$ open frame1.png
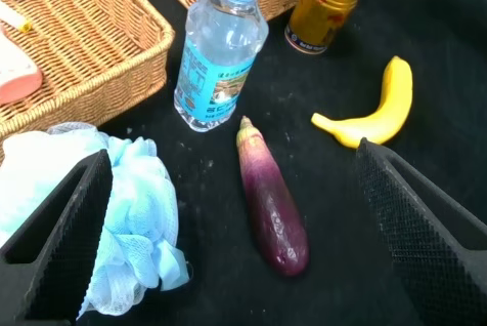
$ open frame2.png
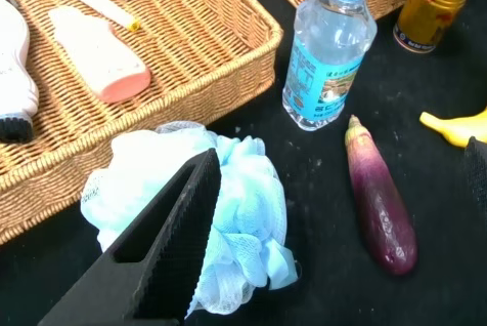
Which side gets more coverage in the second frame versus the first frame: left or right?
left
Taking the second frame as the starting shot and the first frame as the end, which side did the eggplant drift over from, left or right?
right
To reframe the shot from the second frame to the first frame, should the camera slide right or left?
right
